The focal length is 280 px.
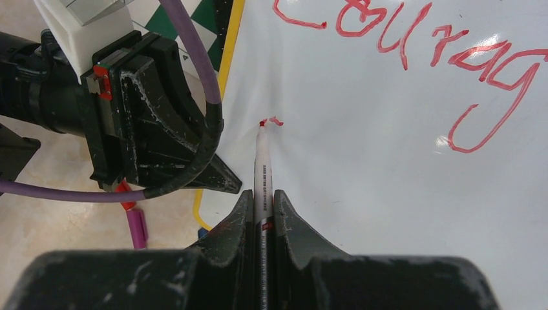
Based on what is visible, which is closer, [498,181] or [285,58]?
[285,58]

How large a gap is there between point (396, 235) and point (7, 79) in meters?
0.301

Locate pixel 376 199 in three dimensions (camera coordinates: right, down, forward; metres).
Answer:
(0.079, 0.033, 0.215)

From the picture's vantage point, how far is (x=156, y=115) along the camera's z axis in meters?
0.174

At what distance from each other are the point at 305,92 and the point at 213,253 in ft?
0.419

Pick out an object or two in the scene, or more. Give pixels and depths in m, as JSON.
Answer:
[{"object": "red marker", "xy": [263, 168], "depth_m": 0.156}, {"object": "short red stroke", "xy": [274, 120], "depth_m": 0.188}, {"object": "board", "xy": [388, 194], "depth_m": 0.209}]

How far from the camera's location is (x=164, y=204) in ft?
0.979

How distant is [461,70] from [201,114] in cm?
17.3

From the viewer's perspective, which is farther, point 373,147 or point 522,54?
point 373,147

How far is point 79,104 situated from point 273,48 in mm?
117

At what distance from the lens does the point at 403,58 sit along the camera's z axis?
0.149 m

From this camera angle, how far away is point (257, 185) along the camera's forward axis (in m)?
0.142

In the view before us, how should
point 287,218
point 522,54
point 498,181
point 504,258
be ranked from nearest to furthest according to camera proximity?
point 287,218, point 522,54, point 498,181, point 504,258

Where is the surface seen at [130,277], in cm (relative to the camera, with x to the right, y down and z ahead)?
(-1.6, 1.3, 3.1)

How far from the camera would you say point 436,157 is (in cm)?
18.2

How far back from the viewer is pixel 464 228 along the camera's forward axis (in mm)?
215

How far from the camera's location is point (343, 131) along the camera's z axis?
0.183m

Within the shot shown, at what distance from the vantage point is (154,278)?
31 mm
